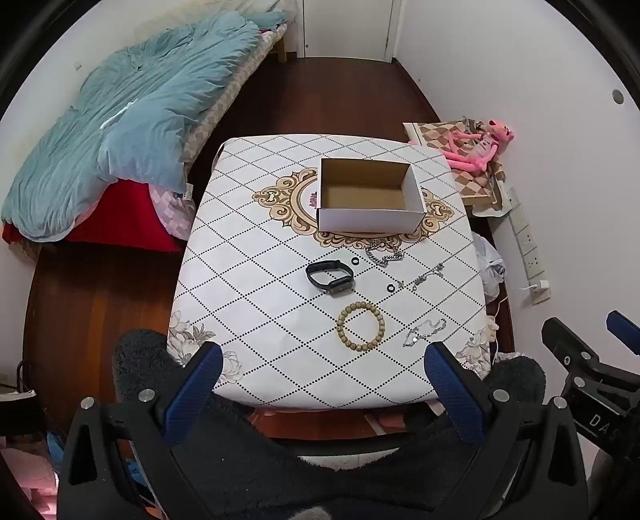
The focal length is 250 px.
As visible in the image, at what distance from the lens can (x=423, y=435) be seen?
0.30 meters

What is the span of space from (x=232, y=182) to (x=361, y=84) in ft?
5.50

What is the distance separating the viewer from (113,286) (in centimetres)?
86.0

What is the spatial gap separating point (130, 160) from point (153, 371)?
451 millimetres

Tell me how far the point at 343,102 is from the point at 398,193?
129.2 cm

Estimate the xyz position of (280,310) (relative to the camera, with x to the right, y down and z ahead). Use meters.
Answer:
(-0.065, 0.061, 0.378)

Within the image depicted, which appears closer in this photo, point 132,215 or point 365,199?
point 365,199

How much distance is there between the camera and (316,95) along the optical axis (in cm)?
137.8

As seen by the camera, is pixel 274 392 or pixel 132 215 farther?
pixel 132 215

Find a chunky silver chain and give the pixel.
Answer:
(384, 254)

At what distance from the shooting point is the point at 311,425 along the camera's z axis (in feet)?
2.23

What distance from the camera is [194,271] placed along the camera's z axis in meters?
0.40

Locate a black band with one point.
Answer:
(330,274)

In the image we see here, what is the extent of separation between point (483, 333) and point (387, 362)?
0.19m

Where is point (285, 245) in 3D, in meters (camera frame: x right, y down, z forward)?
(-0.062, -0.045, 0.422)

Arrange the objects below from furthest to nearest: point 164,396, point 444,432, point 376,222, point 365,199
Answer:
point 365,199
point 376,222
point 444,432
point 164,396

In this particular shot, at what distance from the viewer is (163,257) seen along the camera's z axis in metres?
0.92

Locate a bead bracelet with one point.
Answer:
(360,326)

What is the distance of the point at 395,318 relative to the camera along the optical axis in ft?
1.23

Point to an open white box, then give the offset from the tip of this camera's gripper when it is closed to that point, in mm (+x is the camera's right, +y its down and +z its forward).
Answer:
[370, 218], offset (80, -122, 260)

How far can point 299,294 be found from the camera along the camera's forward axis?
15.27 inches
